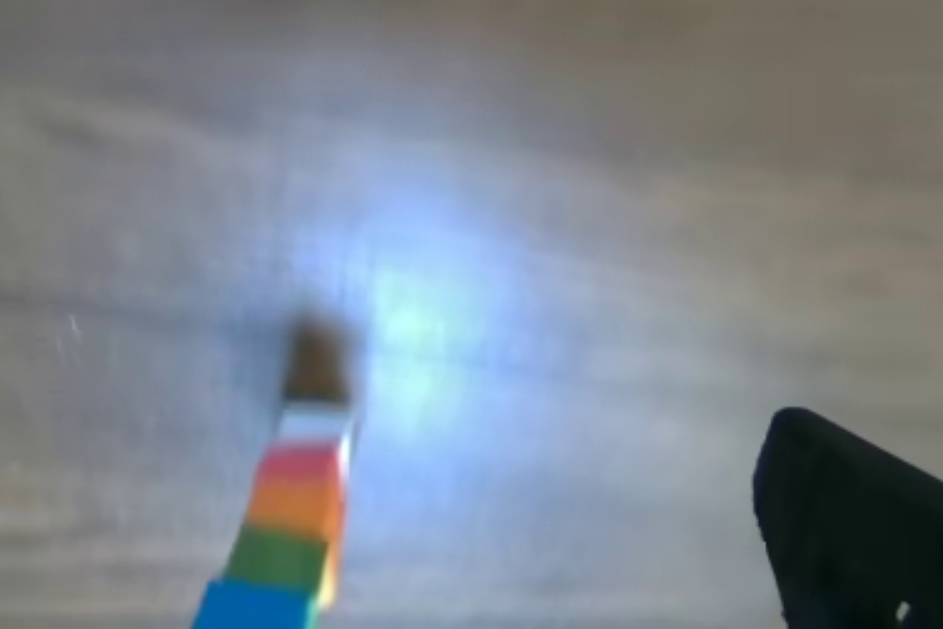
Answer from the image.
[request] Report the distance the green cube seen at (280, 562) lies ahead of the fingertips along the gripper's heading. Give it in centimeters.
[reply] 7.5 centimetres
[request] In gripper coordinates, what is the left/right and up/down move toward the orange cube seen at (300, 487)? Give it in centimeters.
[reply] Left 2.1 centimetres / down 12.3 centimetres
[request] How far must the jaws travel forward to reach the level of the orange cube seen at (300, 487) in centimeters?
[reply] 10.6 centimetres
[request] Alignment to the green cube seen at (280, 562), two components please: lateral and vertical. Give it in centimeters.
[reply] Left 2.4 centimetres / down 11.7 centimetres
